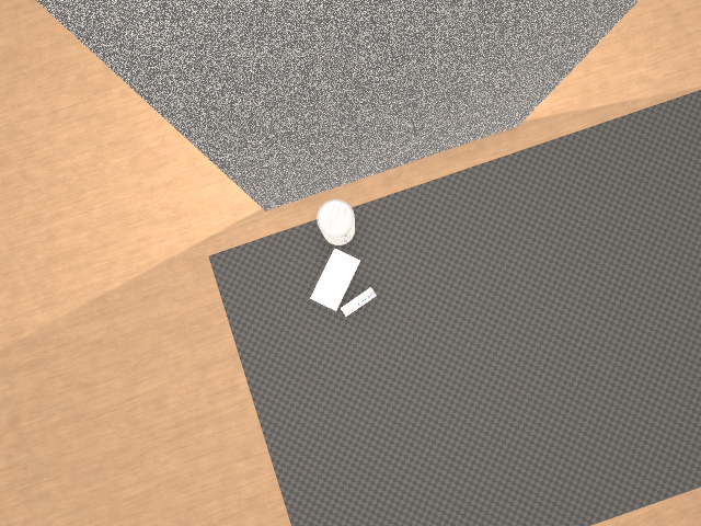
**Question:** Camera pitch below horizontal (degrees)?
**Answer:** 85 deg

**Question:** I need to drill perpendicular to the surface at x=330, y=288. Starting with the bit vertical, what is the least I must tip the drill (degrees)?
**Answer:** 0 deg

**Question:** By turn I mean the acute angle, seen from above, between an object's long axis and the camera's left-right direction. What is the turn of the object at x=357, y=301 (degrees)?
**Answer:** 34 deg

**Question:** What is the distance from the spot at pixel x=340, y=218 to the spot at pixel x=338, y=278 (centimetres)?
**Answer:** 15.6 centimetres

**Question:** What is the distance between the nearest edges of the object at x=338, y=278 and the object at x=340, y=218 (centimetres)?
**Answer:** 0.7 centimetres

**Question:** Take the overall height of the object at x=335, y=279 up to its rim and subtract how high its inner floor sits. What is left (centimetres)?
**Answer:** 0.9 centimetres

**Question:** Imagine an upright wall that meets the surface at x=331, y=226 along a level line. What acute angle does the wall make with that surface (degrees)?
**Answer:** 89 deg

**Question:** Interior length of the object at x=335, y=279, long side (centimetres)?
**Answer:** 10.9 centimetres

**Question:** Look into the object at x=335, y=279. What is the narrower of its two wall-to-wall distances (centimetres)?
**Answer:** 5.5 centimetres

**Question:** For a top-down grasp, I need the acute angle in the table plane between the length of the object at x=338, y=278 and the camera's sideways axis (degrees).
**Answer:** 64 deg

